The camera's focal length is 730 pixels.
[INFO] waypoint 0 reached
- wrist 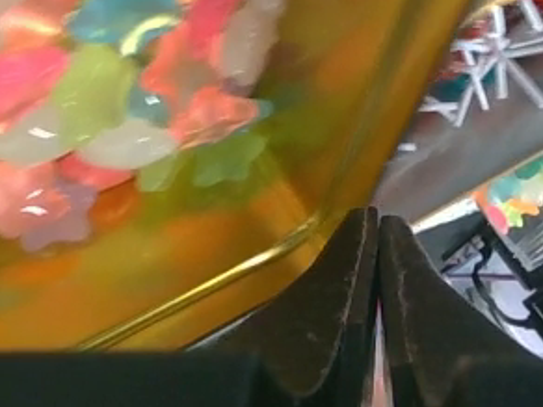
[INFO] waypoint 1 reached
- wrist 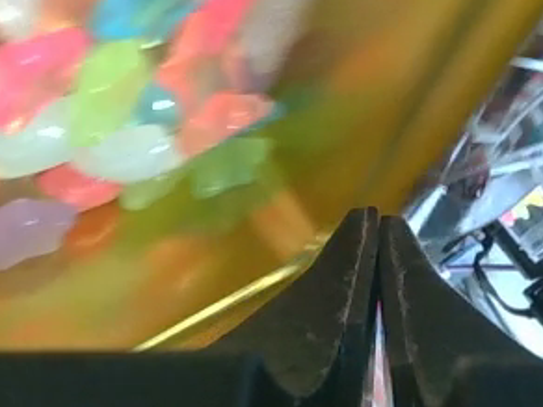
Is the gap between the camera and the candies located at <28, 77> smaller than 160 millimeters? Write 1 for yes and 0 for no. 1
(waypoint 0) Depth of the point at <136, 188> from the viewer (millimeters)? About 177 millimeters.
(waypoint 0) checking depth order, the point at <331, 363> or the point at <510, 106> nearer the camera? The point at <331, 363>.
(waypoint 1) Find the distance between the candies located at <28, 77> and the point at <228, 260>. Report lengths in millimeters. About 75 millimeters.
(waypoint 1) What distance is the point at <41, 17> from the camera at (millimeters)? About 109 millimeters.
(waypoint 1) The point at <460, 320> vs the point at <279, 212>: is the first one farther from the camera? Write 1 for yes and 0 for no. 0
